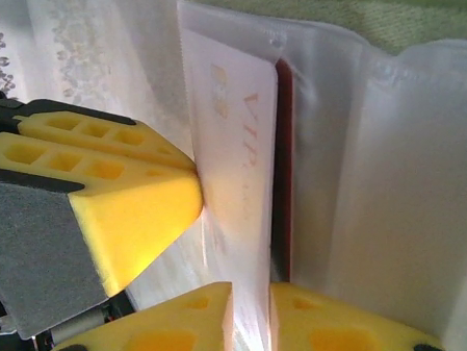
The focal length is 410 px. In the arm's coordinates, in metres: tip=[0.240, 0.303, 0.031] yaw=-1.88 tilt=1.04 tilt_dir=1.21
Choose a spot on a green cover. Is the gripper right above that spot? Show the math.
Green cover: pixel (395, 21)
Going straight down, the gripper lands at: (307, 278)
Gap right in the image ≈ 0.015 m
Gap up in the image ≈ 0.062 m
Image right, in the arm's axes = (cos(yaw), sin(yaw)) = (cos(-1.88), sin(-1.88)) = (-0.304, -0.953)
Image up, in the arm's axes = (-sin(yaw), cos(yaw)) = (0.953, -0.304)
Move = gap right * image right + gap up * image up = 0.015 * (-0.304, -0.953) + 0.062 * (0.953, -0.304) = (0.055, -0.033) m
Target = tip + move = (0.240, 0.303) + (0.055, -0.033) = (0.295, 0.270) m
Length of the move = sqrt(0.055^2 + (-0.033)^2) = 0.064 m
Lined up (within 0.02 m)? 0.064 >= 0.02, so no
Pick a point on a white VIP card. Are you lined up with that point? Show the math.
White VIP card: pixel (231, 83)
Going straight down, the gripper lands at: (307, 278)
Gap right in the image ≈ -0.021 m
Gap up in the image ≈ 0.046 m
Image right, in the arm's axes = (cos(yaw), sin(yaw)) = (cos(-1.88), sin(-1.88)) = (-0.304, -0.953)
Image up, in the arm's axes = (-sin(yaw), cos(yaw)) = (0.953, -0.304)
Move = gap right * image right + gap up * image up = -0.021 * (-0.304, -0.953) + 0.046 * (0.953, -0.304) = (0.050, 0.006) m
Target = tip + move = (0.240, 0.303) + (0.050, 0.006) = (0.290, 0.309) m
Length of the move = sqrt(0.050^2 + 0.006^2) = 0.050 m
Lined up (within 0.02 m)? 0.050 >= 0.02, so no
